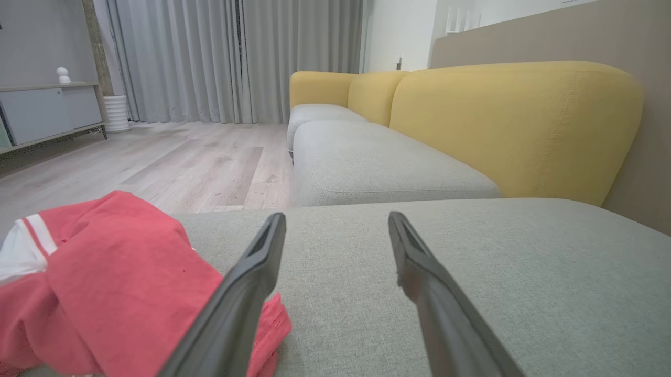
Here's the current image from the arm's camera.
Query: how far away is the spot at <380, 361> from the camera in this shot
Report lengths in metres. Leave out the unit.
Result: 0.196
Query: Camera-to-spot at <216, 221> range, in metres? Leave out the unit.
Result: 0.387
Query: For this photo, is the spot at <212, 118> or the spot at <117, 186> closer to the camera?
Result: spot at <117, 186>
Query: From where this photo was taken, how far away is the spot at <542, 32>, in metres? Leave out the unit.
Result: 0.951
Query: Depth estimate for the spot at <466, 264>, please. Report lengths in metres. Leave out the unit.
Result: 0.301
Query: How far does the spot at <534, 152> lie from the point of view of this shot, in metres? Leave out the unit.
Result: 0.680
